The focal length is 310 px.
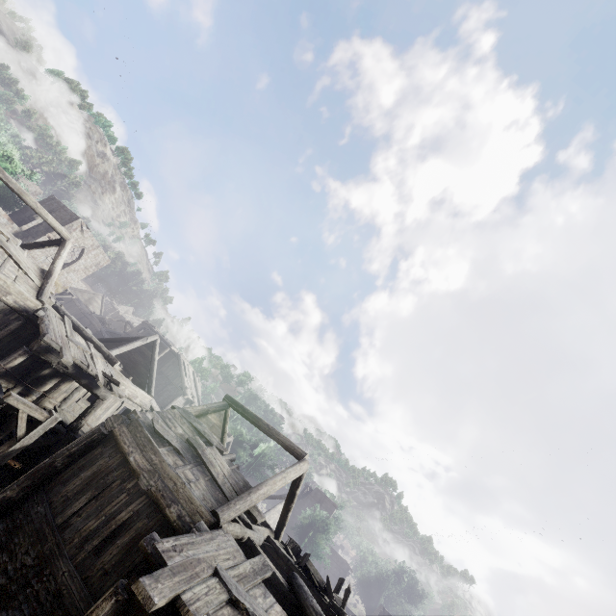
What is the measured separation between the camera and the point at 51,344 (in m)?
12.7

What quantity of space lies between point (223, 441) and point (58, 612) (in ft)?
28.7

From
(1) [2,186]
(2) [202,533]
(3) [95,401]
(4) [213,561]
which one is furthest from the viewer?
(1) [2,186]

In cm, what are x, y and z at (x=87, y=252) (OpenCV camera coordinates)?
(-2308, -578, 3219)

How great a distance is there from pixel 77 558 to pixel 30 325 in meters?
10.7

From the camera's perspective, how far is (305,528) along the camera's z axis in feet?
125

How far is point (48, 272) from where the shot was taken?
15164 millimetres

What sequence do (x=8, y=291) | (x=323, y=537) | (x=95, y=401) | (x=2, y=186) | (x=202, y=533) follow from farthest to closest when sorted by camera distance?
(x=323, y=537) → (x=2, y=186) → (x=95, y=401) → (x=8, y=291) → (x=202, y=533)

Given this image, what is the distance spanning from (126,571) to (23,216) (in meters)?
36.0

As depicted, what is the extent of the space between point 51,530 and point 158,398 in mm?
31567

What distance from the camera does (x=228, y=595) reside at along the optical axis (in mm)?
5836

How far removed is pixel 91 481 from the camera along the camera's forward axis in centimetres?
895

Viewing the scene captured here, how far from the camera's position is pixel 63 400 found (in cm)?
1614

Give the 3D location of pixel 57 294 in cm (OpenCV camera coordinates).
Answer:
(-2719, -151, 3341)

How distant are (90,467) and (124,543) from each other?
257cm

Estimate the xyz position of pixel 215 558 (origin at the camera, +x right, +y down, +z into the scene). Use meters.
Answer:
(-1.99, 5.36, 6.59)

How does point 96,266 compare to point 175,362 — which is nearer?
point 96,266

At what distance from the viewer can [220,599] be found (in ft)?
18.4

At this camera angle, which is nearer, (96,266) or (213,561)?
(213,561)

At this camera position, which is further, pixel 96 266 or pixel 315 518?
pixel 315 518

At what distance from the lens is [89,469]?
920 centimetres

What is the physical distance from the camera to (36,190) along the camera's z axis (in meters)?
45.4

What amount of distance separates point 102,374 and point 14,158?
29937 millimetres
